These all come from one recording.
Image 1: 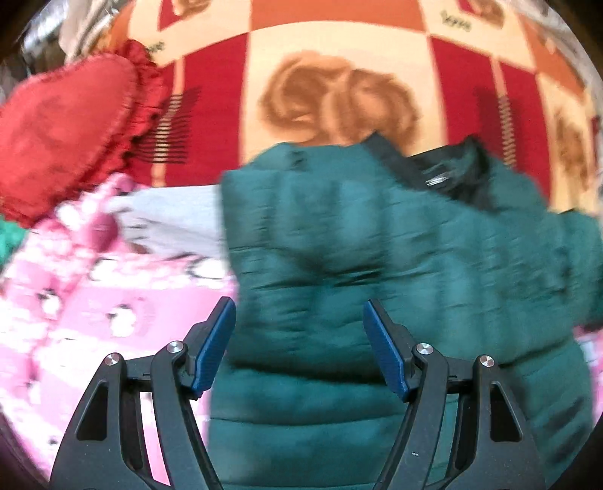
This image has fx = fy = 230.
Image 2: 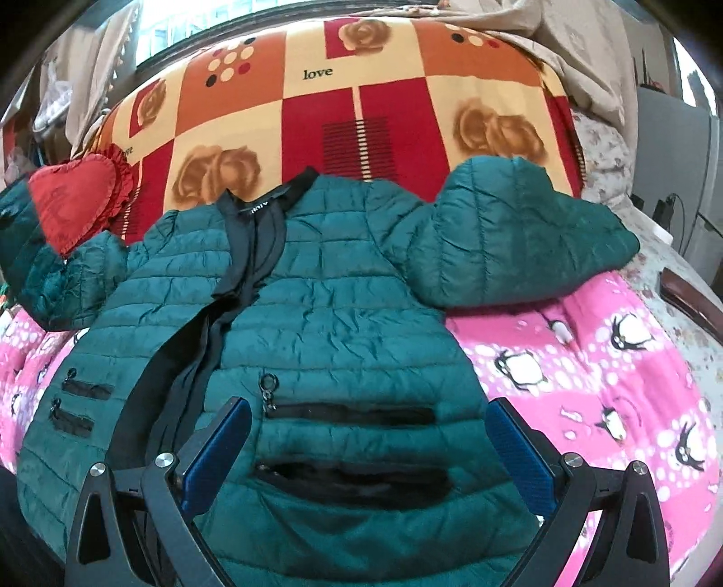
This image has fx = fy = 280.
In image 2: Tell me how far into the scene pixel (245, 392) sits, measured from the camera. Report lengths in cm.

17.8

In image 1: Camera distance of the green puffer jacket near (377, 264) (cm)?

16.8

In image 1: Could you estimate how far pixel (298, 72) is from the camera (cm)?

23.7

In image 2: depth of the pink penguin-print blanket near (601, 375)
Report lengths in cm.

21.4

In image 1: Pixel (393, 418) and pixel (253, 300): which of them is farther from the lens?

pixel (253, 300)

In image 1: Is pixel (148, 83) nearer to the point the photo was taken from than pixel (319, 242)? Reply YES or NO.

NO.

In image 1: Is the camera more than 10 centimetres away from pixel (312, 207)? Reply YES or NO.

YES.

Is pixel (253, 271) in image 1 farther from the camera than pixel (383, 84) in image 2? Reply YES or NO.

NO.

